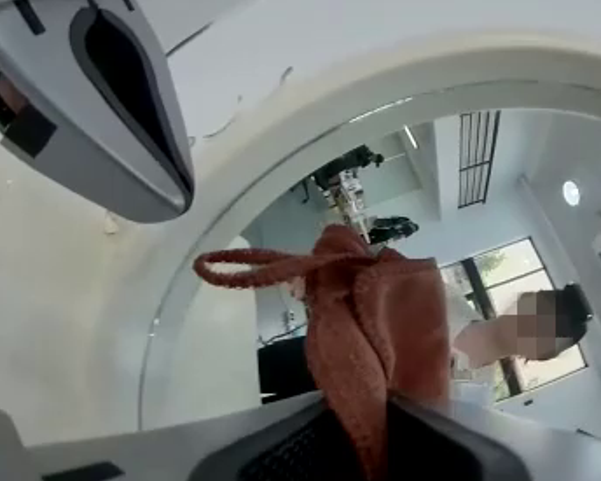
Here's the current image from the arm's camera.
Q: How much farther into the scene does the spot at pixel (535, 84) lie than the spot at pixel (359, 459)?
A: about 5.9 cm
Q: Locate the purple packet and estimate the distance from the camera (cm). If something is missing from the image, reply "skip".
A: skip
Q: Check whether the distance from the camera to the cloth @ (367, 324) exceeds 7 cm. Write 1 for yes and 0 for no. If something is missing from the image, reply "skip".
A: 1
